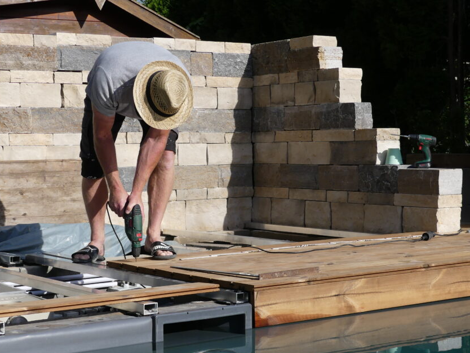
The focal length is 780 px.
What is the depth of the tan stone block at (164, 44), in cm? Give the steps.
Edge pixels: (153, 41), (174, 44)
True span ≈ 20.7 cm
Span in the image = √((174 - 153)² + (44 - 41)²) = 21 px
Distance from the camera = focal length · true span / span in the image = 780 · 20.7 / 21 = 768.9 cm
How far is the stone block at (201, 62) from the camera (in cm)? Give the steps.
Edge pixels: (201, 52), (201, 75)
True span ≈ 23.0 cm
Span in the image = 75 - 52 = 23 px
Distance from the camera = focal length · true span / span in the image = 780 · 23.0 / 23 = 780.0 cm
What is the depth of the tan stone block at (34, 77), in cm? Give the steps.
Edge pixels: (10, 76), (52, 76)
True span ≈ 37.3 cm
Span in the image = 52 - 10 = 42 px
Distance from the camera = focal length · true span / span in the image = 780 · 37.3 / 42 = 692.7 cm
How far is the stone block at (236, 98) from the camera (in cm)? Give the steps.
Edge pixels: (217, 98), (251, 98)
True span ≈ 34.8 cm
Span in the image = 251 - 217 = 34 px
Distance from the camera = focal length · true span / span in the image = 780 · 34.8 / 34 = 798.4 cm
